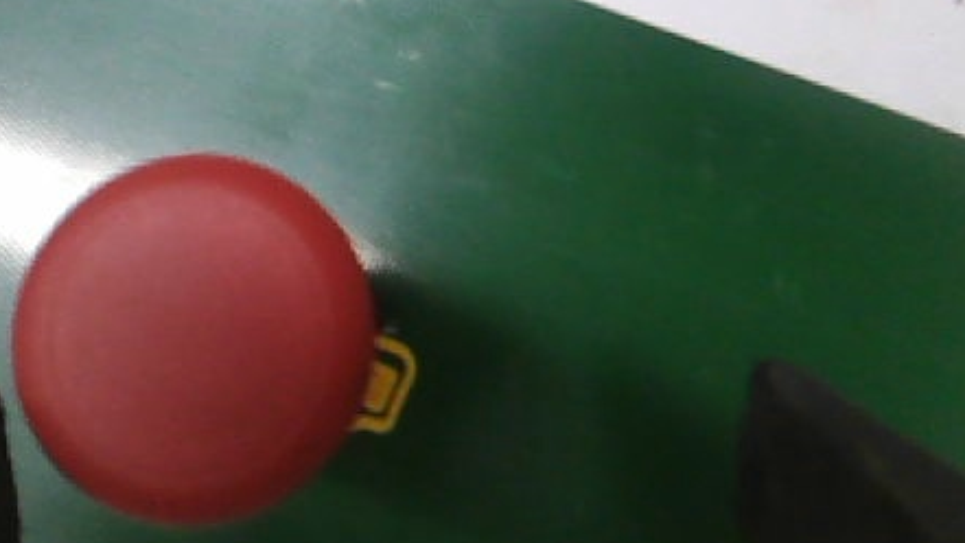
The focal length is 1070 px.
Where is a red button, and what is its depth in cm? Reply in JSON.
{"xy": [195, 333], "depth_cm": 10.3}
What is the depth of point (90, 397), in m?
0.102
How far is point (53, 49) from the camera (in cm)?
18.9
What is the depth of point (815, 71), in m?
0.270
